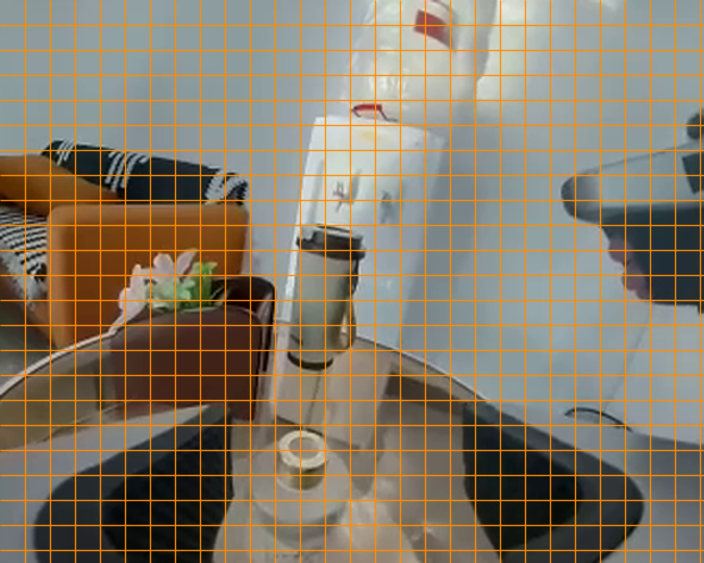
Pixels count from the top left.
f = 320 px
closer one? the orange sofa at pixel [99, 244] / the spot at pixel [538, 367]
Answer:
the orange sofa at pixel [99, 244]
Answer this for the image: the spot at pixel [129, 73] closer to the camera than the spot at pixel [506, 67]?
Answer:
no
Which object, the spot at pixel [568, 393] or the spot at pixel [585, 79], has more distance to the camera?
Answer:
the spot at pixel [568, 393]
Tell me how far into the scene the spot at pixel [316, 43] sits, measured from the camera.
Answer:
92.8 centimetres
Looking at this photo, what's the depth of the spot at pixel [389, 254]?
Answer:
71.0 centimetres
